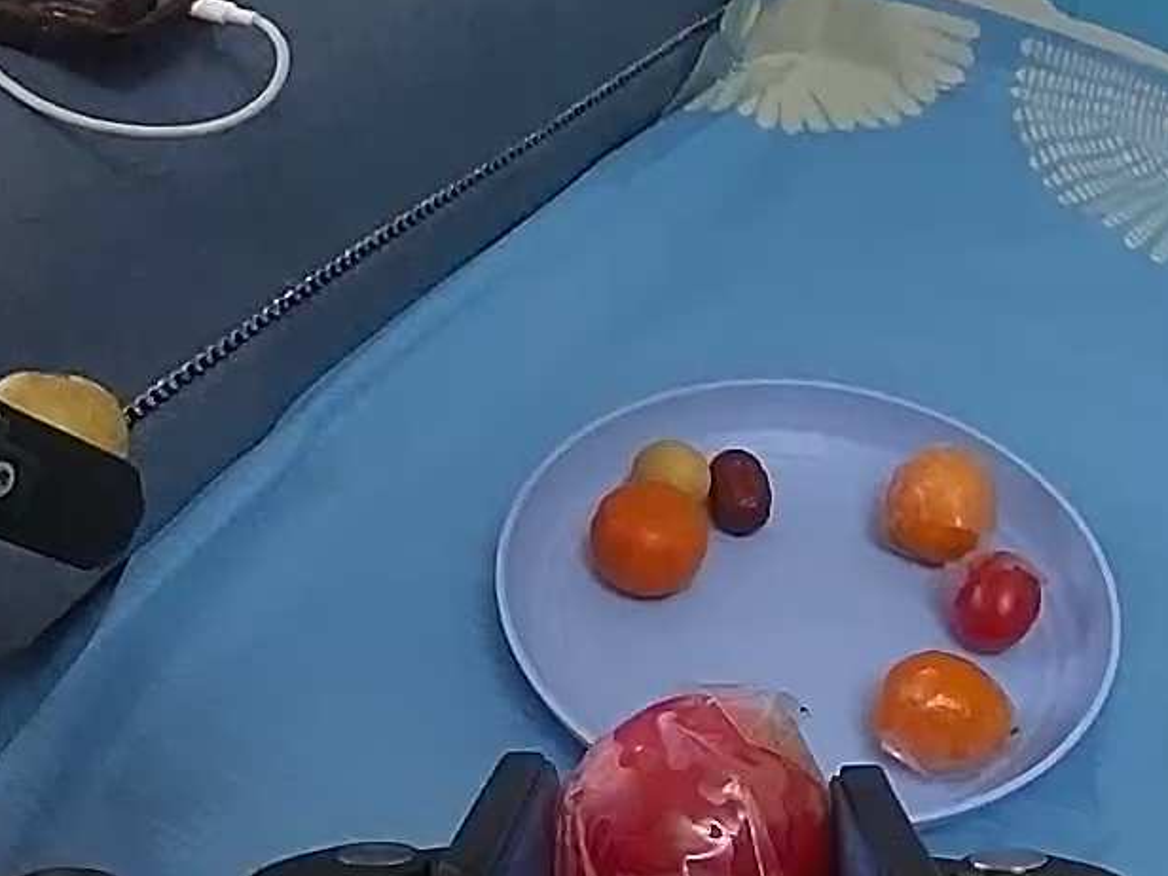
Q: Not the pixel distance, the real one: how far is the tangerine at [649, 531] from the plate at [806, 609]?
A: 0.059m
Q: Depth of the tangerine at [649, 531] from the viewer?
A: 0.457m
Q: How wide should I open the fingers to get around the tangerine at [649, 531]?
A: 0.039m
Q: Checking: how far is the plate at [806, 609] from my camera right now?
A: 0.469m
